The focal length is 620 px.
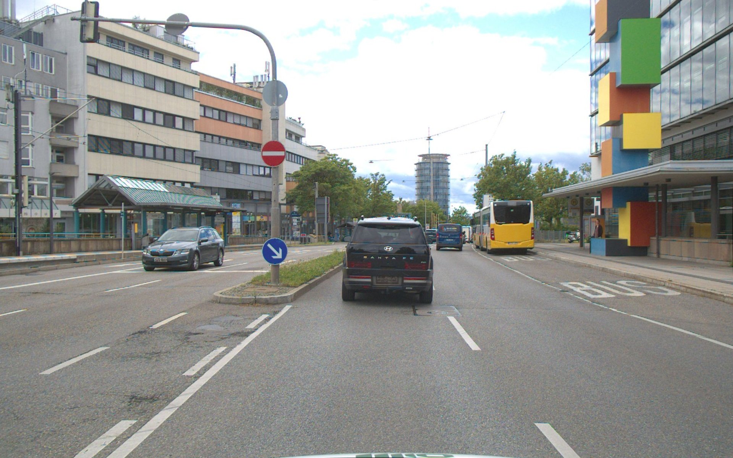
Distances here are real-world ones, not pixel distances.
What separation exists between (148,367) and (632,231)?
26853 mm

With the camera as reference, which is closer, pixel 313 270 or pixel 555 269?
pixel 313 270

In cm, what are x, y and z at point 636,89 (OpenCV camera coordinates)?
(1270, -621, 2961)

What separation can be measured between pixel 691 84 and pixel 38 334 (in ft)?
108

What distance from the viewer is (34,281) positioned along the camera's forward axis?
17860 mm

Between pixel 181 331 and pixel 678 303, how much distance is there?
997 centimetres

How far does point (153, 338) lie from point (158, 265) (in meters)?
12.7

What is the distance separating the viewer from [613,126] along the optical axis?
30.9 meters

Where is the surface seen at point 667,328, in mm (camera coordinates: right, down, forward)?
(4707, 1571, 9850)

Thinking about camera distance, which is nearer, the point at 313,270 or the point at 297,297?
the point at 297,297

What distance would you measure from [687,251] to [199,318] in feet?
71.4

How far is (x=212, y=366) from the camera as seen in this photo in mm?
6815

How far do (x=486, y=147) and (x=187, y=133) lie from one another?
3654 cm

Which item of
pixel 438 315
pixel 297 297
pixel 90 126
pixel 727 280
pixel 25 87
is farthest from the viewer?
pixel 90 126

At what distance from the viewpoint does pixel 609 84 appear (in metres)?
29.9

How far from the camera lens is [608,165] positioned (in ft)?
100

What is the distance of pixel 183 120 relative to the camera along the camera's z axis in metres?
76.3

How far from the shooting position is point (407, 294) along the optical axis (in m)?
11.9

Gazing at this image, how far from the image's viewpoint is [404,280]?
1146 cm

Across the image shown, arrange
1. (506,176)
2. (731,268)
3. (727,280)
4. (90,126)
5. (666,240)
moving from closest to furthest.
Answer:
(727,280)
(731,268)
(666,240)
(506,176)
(90,126)

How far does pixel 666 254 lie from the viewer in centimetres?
2746

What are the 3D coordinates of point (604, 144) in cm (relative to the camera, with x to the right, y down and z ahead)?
(1175, -391, 3127)
